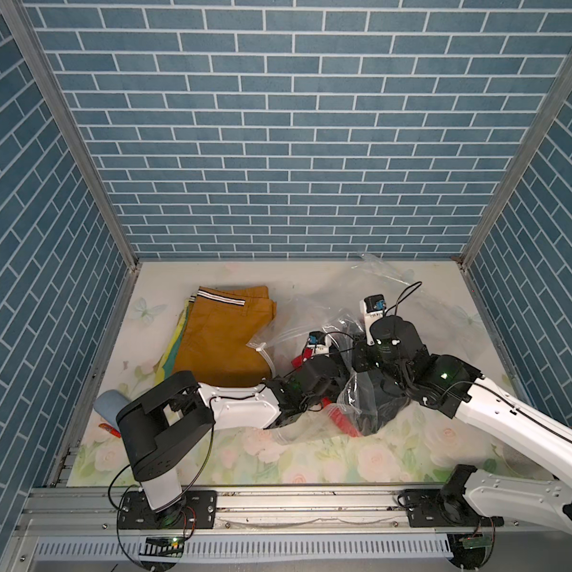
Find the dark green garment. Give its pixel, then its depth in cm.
(168, 372), 87.4 cm
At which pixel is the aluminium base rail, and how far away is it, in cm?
(259, 529), 73.1 cm
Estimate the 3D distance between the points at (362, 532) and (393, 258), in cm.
86.7
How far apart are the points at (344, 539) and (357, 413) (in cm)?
25.6
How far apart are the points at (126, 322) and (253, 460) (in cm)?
55.9
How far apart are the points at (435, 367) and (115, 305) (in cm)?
101.3
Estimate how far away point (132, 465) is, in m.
0.451
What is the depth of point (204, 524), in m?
0.732
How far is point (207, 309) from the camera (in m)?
0.933
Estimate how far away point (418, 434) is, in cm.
86.2
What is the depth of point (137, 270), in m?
1.226
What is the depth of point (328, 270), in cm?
122.0
